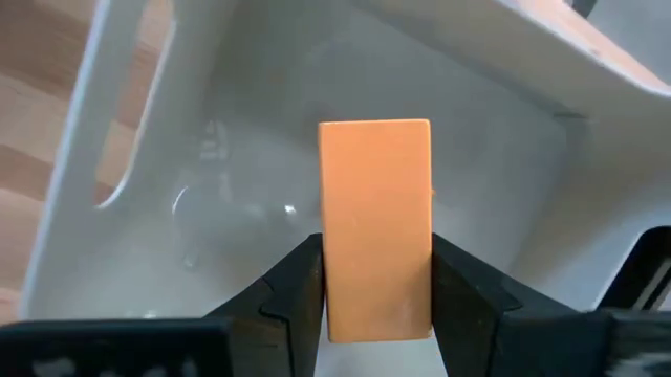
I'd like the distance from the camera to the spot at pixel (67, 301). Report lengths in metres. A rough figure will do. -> 0.09
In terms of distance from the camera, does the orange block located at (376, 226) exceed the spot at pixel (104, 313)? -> no
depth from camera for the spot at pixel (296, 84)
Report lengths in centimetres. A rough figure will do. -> 15
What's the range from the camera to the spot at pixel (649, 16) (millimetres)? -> 187
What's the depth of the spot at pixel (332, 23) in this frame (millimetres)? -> 144
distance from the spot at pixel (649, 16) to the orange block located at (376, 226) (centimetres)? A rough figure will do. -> 22
